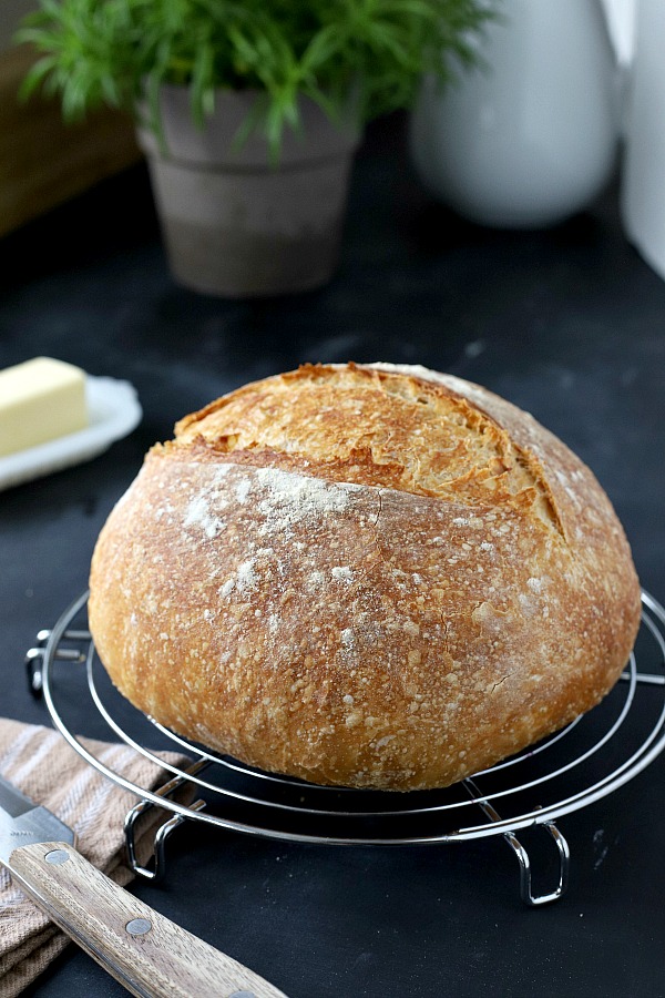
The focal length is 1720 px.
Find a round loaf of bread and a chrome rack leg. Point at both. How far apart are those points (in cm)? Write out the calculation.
Round loaf of bread: pixel (364, 581), depth ≈ 61.4 cm
Chrome rack leg: pixel (524, 854), depth ≈ 60.8 cm
Offset across the image ≈ 11.2 cm
Depth offset = 61.4 - 60.8 = 0.6 cm
Total distance = √(offset across the image² + depth offset²) = √(11.2² + 0.6²) = 11.2 cm
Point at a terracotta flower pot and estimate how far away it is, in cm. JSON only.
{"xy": [248, 199], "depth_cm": 104.7}
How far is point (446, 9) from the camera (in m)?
1.045
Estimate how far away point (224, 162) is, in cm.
102.4
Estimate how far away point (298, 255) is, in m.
1.104
